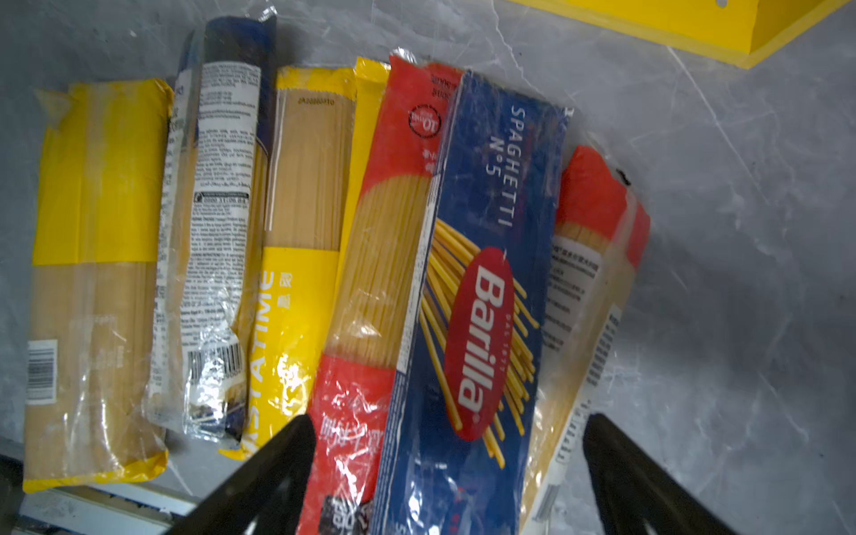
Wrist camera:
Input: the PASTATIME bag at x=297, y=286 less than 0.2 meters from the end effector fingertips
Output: yes
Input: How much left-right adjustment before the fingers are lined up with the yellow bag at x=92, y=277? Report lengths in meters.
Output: 0.236 meters to the left
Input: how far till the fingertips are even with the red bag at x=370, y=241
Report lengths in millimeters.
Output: ~107 millimeters
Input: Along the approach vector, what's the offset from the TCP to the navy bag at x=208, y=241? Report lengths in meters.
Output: ~0.117 meters
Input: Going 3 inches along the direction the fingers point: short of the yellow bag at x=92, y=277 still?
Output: yes
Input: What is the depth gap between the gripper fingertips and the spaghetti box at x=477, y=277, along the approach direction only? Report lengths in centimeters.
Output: ~6.5 centimeters
